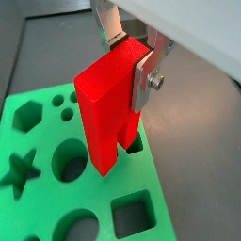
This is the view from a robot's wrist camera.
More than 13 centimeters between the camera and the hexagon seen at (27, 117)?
yes
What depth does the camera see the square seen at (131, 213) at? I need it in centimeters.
about 22.8 centimeters
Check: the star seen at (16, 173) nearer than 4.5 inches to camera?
no
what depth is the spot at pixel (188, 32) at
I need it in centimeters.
about 6.6 centimeters
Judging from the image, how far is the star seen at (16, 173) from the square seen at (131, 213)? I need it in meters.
about 0.180 meters
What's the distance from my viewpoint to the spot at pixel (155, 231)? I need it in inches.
about 6.8 inches
